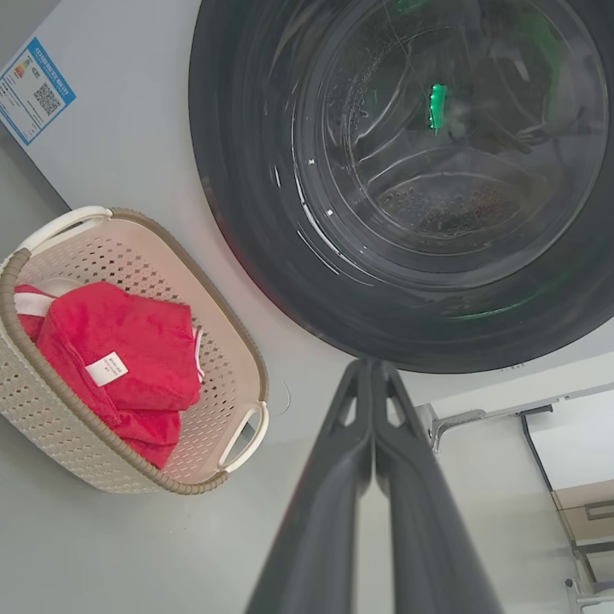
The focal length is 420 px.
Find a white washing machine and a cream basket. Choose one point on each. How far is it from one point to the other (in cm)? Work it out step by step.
White washing machine: pixel (501, 186), depth ≈ 44.9 cm
Cream basket: pixel (100, 244), depth ≈ 45.9 cm
Difference across the image ≈ 45.1 cm
Depth difference = 45.9 - 44.9 = 1.0 cm
Distance = sqrt(difference across the image^2 + depth difference^2) = sqrt(45.1^2 + 1.0^2) = 45.1 cm
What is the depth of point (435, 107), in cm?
44.6
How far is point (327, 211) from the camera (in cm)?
48.3
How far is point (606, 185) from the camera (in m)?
0.40
